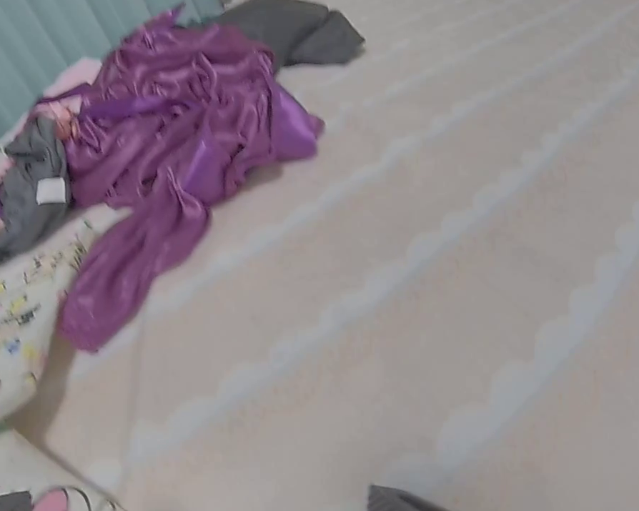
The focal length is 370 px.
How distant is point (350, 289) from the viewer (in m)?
0.19

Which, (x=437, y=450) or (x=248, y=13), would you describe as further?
(x=248, y=13)

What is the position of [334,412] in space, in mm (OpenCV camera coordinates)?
(8, 61, 142)

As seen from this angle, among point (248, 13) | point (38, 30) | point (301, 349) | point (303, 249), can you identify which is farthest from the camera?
point (38, 30)

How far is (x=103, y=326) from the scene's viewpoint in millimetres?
185

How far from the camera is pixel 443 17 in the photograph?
50.6 centimetres

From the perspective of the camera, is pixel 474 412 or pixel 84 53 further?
pixel 84 53

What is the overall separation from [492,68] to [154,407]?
1.347ft

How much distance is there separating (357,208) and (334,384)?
0.379ft

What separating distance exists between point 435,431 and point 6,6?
1713 millimetres

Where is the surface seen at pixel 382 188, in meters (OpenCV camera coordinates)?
(0.040, -0.042, 0.242)

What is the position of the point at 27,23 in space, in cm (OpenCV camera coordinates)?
(-99.8, -94.9, 100.3)

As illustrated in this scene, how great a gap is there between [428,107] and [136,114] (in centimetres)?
25.8

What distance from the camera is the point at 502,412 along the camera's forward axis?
0.13 metres

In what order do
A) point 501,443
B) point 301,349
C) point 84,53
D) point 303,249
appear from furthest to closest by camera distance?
point 84,53, point 303,249, point 301,349, point 501,443

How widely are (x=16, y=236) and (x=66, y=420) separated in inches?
9.06

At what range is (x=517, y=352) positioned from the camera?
14.9cm

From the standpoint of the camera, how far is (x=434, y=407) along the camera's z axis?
0.14 metres

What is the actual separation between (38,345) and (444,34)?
0.54m

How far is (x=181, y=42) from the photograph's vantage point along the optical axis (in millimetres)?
338

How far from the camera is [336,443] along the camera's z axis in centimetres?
13.2

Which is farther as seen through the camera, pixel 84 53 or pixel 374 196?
pixel 84 53

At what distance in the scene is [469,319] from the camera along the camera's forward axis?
0.16 metres
